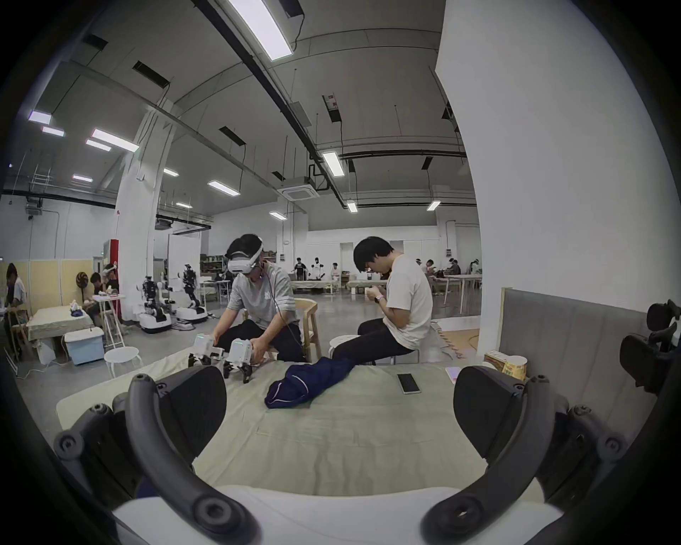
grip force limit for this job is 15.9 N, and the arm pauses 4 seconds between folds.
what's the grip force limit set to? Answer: 15.9 N
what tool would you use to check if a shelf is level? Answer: a spirit level
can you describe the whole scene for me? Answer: a person with a white headset leans over a pale green table holding a pair of handheld devices, while someone in a white t-shirt sits nearby looking down at their hands. a dark blue cloth and a phone are lying on the table, and black gripper parts frame the bottom of the view. behind them is a large bright room with more tables, people and some robot-looking machines.
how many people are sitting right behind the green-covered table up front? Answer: there are two.
distance from camera to the surface at 388,440 in millimetres? Answer: 443
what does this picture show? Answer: it's a fisheye view of a big workshop-like room, with people sitting by a table covered in pale green cloth that has a dark cloth and a phone on it.
Can you measure the long-sleeved shirt near 309,376 to the surface at 497,215 in millimetres? Answer: 1417
Which lies at the greater depth: the long-sleeved shirt near 309,376 or the surface at 187,142? Answer: surface at 187,142
i need the depth for the surface at 497,215
Give it in millimetres. Answer: 1013
